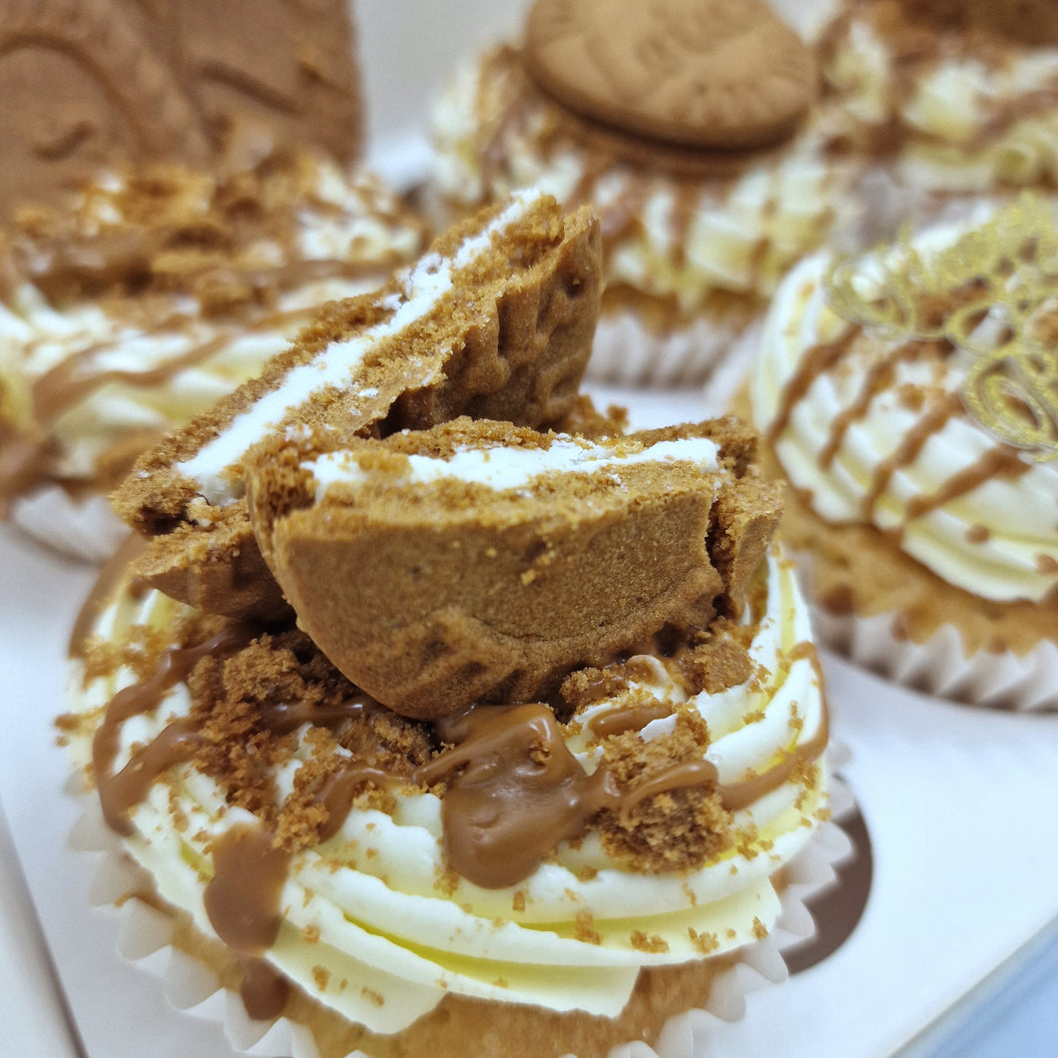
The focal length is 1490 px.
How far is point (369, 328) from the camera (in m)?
0.138
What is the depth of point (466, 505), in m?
0.120
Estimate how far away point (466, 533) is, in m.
0.118
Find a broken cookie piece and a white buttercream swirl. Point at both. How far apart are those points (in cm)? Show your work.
Broken cookie piece: at (506, 550), depth ≈ 12.0 cm
White buttercream swirl: at (506, 924), depth ≈ 12.4 cm
Offset across the image ≈ 3.1 cm
Depth offset = 12.4 - 12.0 = 0.4 cm
Total distance = √(offset across the image² + depth offset²) = √(3.1² + 0.4²) = 3.1 cm
